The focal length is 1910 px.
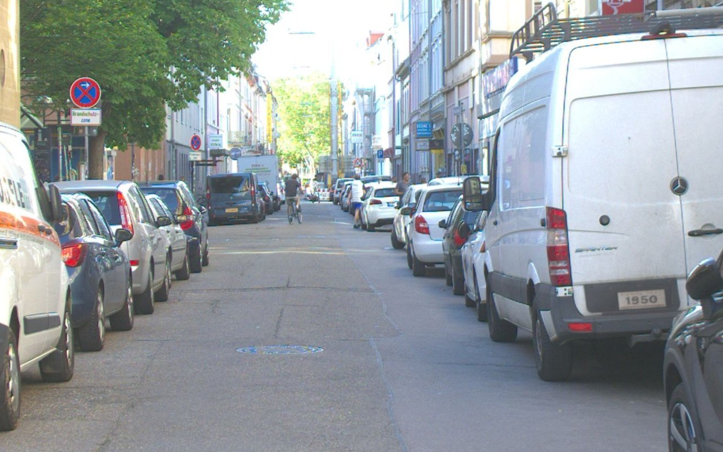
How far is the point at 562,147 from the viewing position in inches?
556

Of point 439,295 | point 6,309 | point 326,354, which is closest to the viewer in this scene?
point 6,309

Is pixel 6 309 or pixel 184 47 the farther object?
pixel 184 47

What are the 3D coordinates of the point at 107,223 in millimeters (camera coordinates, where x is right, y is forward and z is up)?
(-2375, 17830, 26)

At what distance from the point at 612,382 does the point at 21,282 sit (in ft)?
18.3

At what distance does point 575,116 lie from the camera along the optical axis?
1401 centimetres

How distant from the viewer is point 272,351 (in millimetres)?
17024

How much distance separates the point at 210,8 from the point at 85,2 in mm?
6390

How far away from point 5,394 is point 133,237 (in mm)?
7984

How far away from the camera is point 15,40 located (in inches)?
1513

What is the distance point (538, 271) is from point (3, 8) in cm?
2323

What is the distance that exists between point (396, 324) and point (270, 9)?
35.3 meters

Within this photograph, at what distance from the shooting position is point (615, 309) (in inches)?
548

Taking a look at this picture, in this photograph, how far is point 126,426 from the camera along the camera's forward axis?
11844mm

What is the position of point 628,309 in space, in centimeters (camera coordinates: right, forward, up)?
(194, 1389, -60)

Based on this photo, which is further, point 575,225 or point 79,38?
point 79,38

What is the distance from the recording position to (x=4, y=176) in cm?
1155

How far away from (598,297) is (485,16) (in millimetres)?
54058

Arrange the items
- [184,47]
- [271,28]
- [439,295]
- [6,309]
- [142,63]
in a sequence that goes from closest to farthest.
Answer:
1. [6,309]
2. [439,295]
3. [142,63]
4. [184,47]
5. [271,28]

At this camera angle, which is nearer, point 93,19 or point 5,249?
point 5,249

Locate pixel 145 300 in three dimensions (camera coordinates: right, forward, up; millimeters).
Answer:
(-2235, 19702, -769)

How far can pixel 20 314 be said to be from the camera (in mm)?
11352

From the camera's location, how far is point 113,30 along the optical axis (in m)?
42.2
